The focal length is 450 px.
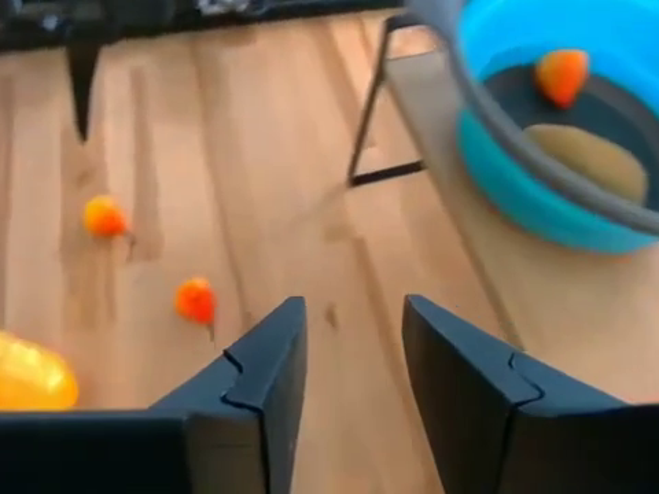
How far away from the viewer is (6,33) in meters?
0.466

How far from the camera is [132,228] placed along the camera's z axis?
397 mm

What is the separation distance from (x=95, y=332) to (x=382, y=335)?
23.2 centimetres

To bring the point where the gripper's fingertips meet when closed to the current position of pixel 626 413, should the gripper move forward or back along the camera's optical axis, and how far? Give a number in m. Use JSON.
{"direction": "back", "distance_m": 0.070}

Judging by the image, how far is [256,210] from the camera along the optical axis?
41.6cm

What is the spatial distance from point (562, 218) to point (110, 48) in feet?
1.624

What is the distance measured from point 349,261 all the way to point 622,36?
0.822 feet

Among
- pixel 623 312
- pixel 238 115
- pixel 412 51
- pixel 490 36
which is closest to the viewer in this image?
pixel 623 312

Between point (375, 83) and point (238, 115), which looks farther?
point (238, 115)

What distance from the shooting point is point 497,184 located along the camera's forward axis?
0.235 metres

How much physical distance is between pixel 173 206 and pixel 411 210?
0.222 meters

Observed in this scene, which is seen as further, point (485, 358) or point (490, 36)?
point (490, 36)

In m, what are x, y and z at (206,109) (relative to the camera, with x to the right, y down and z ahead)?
(-0.128, -0.144, 0.464)

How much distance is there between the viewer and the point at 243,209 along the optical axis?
415 mm

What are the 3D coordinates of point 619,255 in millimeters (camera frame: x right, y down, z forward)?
(163, 5, 254)

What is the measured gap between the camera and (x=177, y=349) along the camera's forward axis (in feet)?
1.163

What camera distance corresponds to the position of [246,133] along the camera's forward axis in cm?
45.4

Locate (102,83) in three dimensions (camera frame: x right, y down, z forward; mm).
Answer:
(-242, -175, 469)

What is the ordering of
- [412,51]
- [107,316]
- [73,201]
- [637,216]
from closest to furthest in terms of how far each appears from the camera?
[637,216], [107,316], [73,201], [412,51]

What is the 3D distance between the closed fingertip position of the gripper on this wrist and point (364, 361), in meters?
0.265

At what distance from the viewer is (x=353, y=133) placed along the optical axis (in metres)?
0.465

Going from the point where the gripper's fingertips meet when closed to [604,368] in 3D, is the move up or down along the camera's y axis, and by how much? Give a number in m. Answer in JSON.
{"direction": "down", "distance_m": 0.043}

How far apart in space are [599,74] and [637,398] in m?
0.206

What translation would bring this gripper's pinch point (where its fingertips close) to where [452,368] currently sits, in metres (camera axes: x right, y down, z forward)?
(0.012, 0.003, -0.033)

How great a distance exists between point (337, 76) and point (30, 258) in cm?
35.4

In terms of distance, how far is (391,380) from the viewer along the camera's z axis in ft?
1.174

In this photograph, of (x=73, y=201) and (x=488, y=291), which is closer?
(x=488, y=291)
